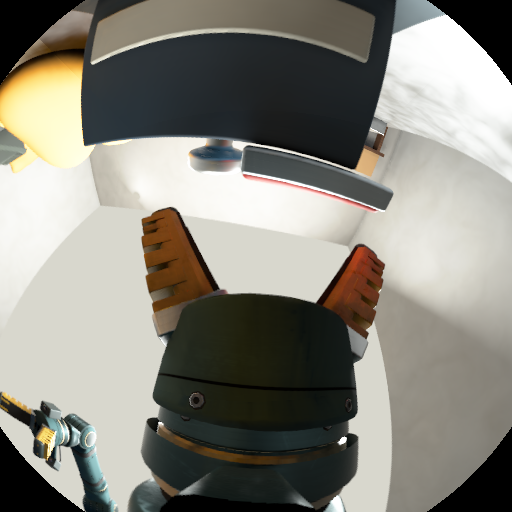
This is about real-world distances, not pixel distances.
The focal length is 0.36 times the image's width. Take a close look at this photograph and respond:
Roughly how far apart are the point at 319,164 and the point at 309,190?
0.013m

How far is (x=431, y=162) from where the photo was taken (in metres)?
1.023

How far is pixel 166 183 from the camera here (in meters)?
2.207

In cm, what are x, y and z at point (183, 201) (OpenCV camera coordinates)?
(-101.8, -76.6, 239.4)

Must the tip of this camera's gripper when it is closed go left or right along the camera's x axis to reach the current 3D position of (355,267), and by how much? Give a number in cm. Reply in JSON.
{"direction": "right", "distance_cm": 4.6}

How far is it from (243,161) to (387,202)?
0.218ft

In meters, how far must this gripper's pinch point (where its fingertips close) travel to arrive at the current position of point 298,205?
2.353

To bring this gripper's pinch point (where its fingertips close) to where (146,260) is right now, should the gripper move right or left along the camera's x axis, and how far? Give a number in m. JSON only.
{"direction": "left", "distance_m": 0.053}

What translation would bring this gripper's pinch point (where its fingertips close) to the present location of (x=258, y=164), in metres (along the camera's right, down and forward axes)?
(-0.006, -0.027, -0.053)

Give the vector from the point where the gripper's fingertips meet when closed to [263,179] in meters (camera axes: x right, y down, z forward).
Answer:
(-0.004, -0.023, -0.045)

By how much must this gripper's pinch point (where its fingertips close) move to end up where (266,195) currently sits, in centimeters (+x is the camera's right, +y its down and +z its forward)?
(12.6, -75.7, 214.4)

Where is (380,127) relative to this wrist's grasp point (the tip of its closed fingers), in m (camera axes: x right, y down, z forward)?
(0.386, -0.398, 0.274)

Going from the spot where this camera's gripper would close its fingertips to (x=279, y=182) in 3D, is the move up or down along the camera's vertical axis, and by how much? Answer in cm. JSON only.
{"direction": "up", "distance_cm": 2.2}

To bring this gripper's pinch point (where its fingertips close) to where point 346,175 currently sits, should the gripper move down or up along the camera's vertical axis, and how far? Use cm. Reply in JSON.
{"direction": "up", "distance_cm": 2.4}

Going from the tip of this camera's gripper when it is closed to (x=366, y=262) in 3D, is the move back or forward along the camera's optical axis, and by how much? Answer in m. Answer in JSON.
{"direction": "back", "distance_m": 0.025}

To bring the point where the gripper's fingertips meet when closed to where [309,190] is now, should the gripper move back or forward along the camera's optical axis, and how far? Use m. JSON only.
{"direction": "back", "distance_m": 0.044}

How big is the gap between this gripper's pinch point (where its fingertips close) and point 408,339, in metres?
1.856

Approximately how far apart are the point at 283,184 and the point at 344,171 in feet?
0.087

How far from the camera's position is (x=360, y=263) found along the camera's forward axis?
0.092 m

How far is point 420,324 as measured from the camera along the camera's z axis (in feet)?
3.465
